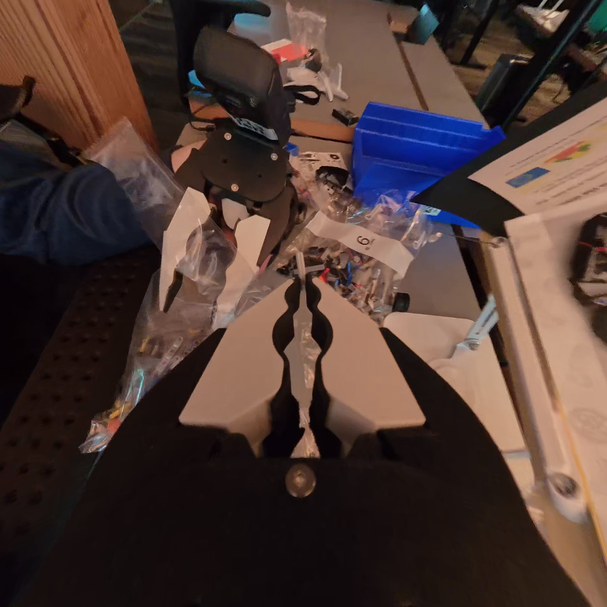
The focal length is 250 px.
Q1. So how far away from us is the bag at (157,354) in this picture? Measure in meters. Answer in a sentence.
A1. The estimated depth of the bag at (157,354) from the camera is 0.325 meters.

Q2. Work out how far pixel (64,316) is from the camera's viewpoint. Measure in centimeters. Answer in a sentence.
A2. From the lens, pixel (64,316) is about 31.6 centimeters away.

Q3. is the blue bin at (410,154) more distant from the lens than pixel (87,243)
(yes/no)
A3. yes

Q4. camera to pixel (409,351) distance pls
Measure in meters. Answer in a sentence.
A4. Looking through the camera, pixel (409,351) is about 0.085 meters away.

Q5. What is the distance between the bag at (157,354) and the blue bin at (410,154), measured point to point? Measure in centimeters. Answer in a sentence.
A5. Taking depth into account, the bag at (157,354) and the blue bin at (410,154) are 65.3 centimeters apart.

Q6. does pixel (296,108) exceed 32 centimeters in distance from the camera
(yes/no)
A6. yes

